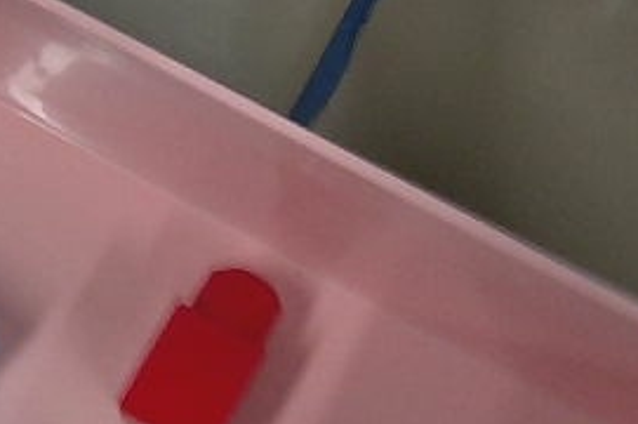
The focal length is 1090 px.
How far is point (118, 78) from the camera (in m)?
0.297
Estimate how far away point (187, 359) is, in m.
0.325
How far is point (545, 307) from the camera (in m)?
0.274
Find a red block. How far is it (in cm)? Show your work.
Position in the image: (198, 371)
Endpoints: (163, 330), (251, 379)
Apparent span = sqrt((251 - 163)**2 + (379 - 330)**2) = 101 px
Actual span ~ 3.0 cm
Distance = focal length * actual span / apparent span = 1090 * 3.0 / 101 = 32.4 cm
